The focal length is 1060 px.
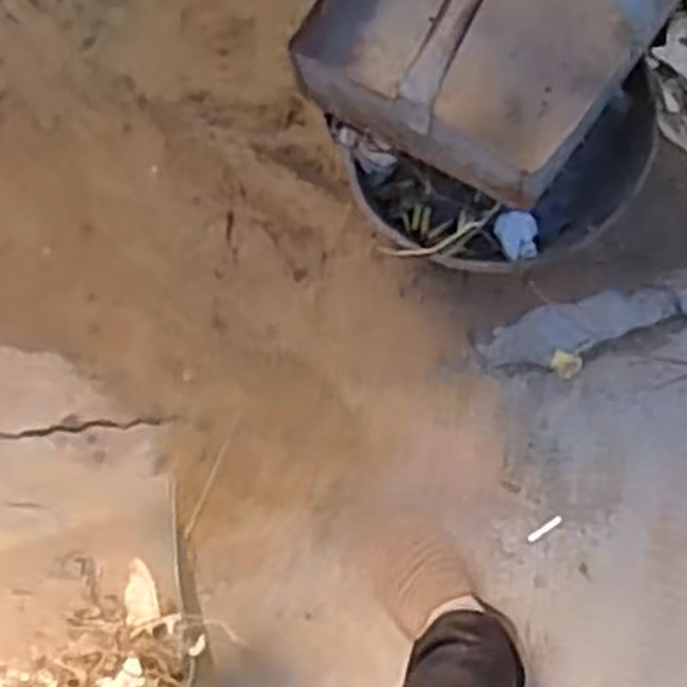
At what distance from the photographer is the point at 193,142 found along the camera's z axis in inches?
46.60

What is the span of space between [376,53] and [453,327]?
333 millimetres

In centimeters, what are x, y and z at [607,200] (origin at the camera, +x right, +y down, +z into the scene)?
(24.6, -13.4, 97.4)

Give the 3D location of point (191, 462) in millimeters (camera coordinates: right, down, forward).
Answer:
(-157, 124, 1127)

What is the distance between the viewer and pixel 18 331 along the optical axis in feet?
3.810

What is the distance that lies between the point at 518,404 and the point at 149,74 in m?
0.543

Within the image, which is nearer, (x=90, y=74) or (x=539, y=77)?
(x=539, y=77)

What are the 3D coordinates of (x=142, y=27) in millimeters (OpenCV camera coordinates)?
(-220, -349, 1195)

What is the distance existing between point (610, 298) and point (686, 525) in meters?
0.251

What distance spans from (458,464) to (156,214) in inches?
16.71

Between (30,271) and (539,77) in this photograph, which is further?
(30,271)

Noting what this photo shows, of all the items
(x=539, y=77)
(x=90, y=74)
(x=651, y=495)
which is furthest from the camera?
(x=90, y=74)

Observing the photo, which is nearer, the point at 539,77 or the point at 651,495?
the point at 539,77

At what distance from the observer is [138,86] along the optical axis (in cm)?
118.9

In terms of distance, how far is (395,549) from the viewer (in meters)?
1.098

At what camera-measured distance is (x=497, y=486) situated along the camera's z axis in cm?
110.3

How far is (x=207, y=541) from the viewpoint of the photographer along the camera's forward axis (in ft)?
3.640

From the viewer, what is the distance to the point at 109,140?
1.191m

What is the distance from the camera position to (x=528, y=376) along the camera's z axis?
111.7 centimetres

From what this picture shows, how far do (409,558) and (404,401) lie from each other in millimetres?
164

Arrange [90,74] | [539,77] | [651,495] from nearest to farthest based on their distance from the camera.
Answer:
[539,77] < [651,495] < [90,74]

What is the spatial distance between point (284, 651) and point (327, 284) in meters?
0.385

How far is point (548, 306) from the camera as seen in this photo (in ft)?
3.698
